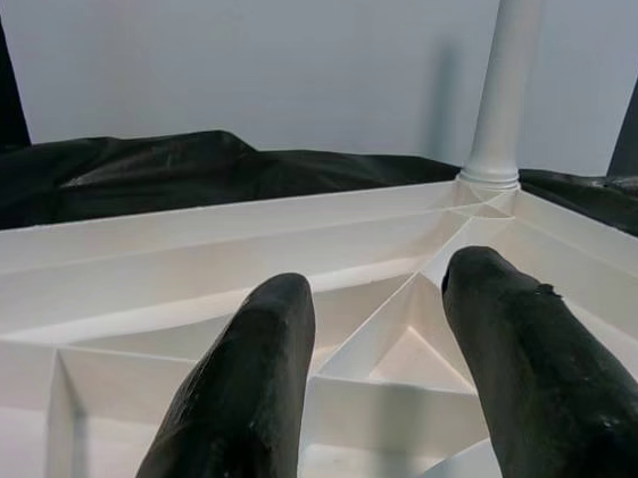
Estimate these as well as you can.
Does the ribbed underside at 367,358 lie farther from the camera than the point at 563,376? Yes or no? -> Yes
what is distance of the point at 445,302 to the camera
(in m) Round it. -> Close to 0.10 metres.
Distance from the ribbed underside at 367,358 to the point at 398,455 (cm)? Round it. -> That's roughly 5 centimetres.
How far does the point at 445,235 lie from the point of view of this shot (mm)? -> Roughly 316 millimetres from the viewpoint.
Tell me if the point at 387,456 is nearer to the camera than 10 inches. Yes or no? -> Yes
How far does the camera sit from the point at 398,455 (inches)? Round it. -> 7 inches, roughly.
